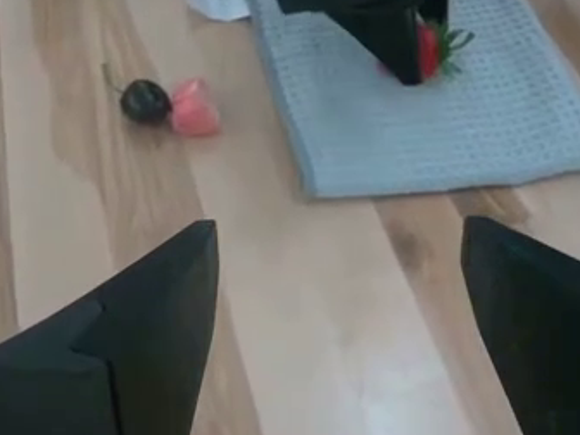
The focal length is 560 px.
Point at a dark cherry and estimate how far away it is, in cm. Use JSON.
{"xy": [145, 104], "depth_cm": 29.5}
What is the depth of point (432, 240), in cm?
29.0
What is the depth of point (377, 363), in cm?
25.2
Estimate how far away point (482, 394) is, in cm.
25.0
